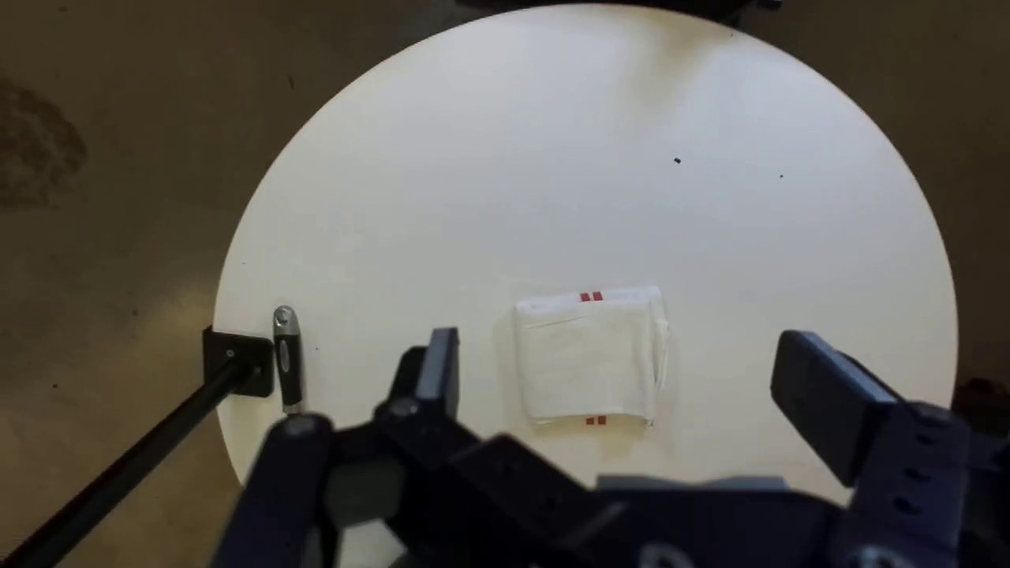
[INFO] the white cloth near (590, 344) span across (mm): 178
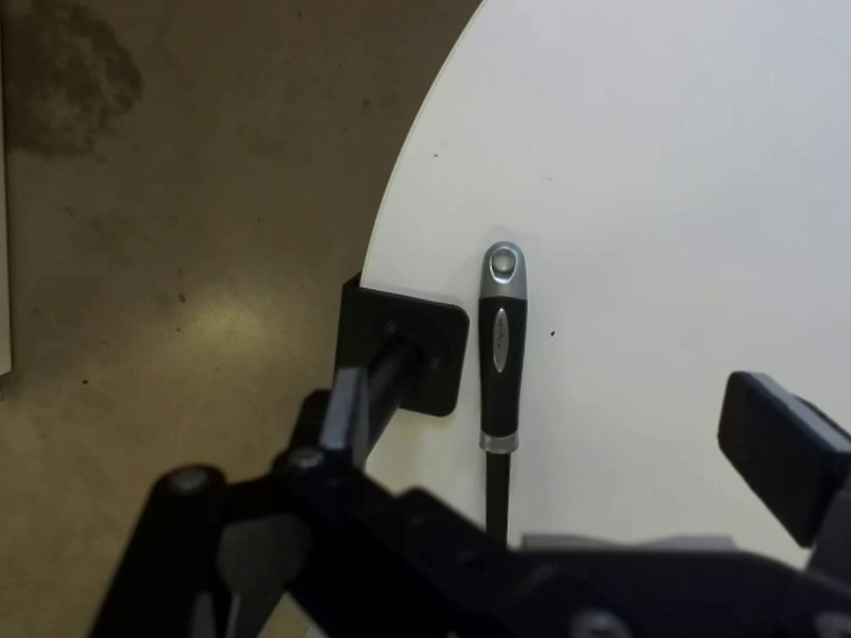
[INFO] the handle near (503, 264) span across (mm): 26
